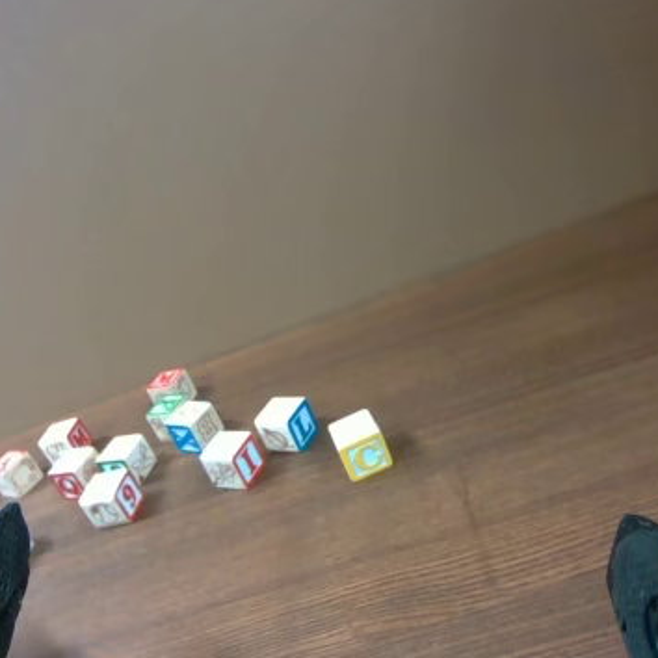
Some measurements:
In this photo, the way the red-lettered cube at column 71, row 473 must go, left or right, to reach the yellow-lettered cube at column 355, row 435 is right.
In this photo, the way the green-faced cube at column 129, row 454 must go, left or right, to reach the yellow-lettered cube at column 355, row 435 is right.
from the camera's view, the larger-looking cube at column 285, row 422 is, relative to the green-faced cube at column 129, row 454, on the right.
